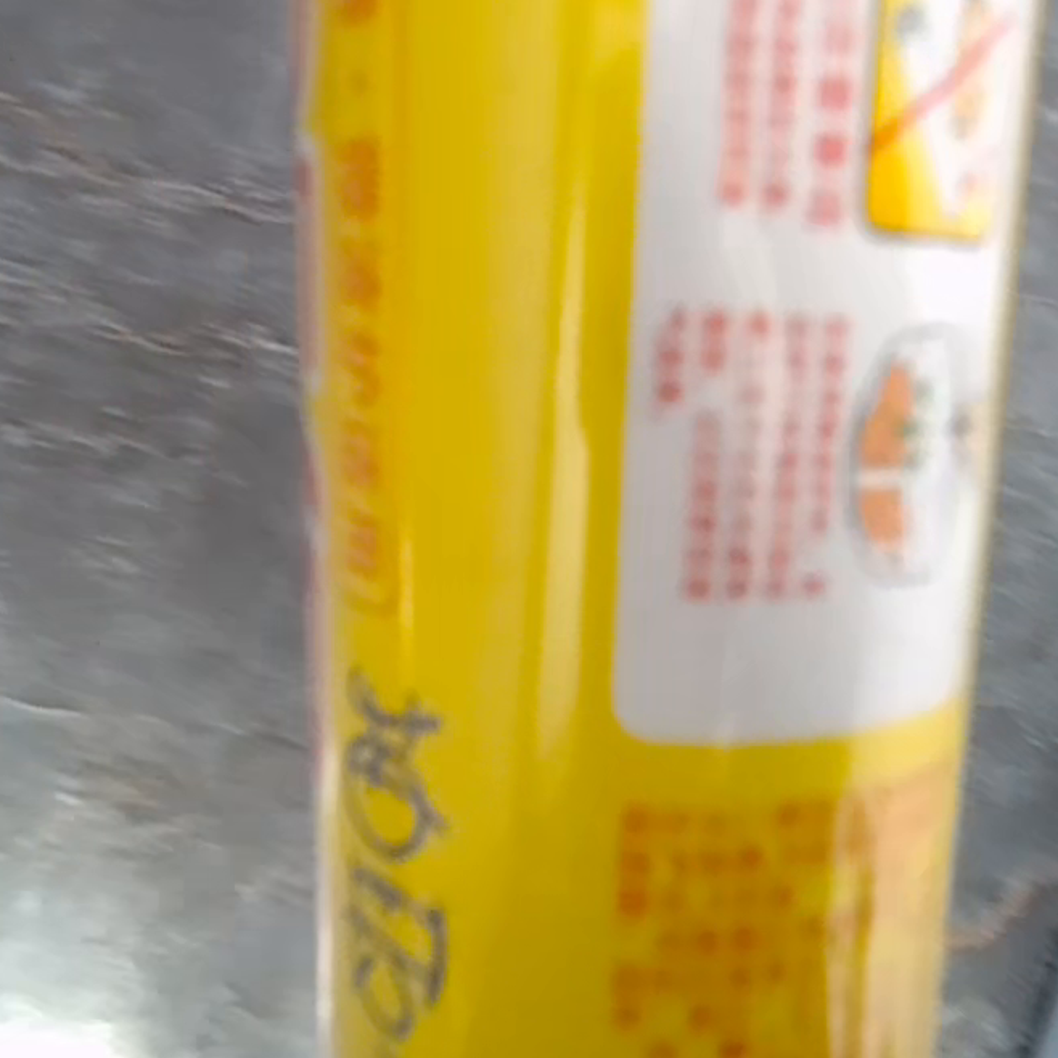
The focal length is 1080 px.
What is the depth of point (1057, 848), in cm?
26.5
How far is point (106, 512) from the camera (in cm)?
15.7
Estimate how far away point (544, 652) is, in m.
0.05
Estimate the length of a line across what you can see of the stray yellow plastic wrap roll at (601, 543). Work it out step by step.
Real span ≈ 3.7 cm
Edges: (317, 543), (984, 543)
Apparent span = 984 - 317 = 667 px
